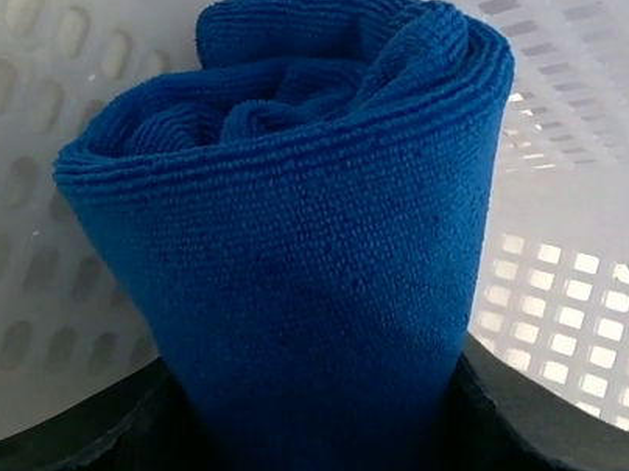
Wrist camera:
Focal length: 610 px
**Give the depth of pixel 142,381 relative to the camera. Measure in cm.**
10 cm

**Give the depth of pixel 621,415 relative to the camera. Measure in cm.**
20 cm

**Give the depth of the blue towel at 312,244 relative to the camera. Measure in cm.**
8 cm

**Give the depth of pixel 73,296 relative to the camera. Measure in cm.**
13 cm

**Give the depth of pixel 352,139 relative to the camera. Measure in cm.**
7 cm

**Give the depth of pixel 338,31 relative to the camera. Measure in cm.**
11 cm

